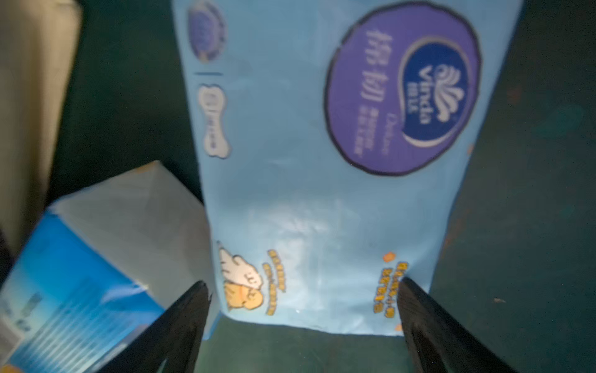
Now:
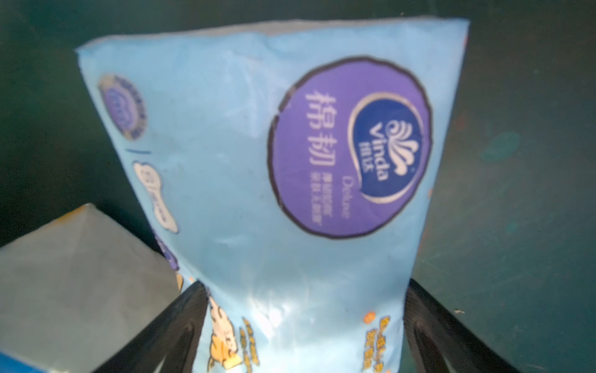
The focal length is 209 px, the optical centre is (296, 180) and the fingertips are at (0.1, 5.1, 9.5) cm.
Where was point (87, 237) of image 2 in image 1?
[157, 186]
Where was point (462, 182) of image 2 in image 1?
[512, 161]
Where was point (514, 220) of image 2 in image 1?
[570, 204]
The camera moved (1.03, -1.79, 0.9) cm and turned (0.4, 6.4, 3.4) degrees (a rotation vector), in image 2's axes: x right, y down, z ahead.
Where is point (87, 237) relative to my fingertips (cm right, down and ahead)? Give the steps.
In image 1: (157, 186)
Lens distortion: small, but non-square pixels can throw off triangulation
Estimated depth ~ 10.9 cm
Right of the camera ~ -10.9 cm
Down from the camera ~ 2.8 cm
From the fingertips = (right, down, depth) - fingertips = (-10.9, 2.8, 10.9) - (0.1, 5.1, 9.5) = (-11.0, -2.3, 1.4) cm
Between the fingers? no
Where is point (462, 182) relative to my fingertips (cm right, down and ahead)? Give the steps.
In image 1: (512, 161)
Lens distortion: small
Without the rotation = (512, 161) rotated by (-0.4, -6.4, -3.4) degrees = (467, 153)
Parallax in y = 153 - 182 = -29 px
Pixels from centre = 153 - 180 = -27 px
Depth = (focal length * move down - pixels from centre * move ahead) / parallax = (209 * (-1.79) - (-27) * 0.9) / (-29) = (-374.11 - (-24.3)) / (-29) = -349.81 / (-29) = 12.1 cm
Right of the camera = (x - centre x) * depth / focal length = (462 - 296) * 12.1 / 209 = 9.6 cm
Down from the camera = (y - centre y) * depth / focal length = (182 - 180) * 12.1 / 209 = 0.1 cm
From the fingertips = (right, down, depth) - fingertips = (9.6, 0.1, 12.1) - (0.1, 5.1, 9.5) = (9.5, -5.0, 2.6) cm
Between the fingers? no
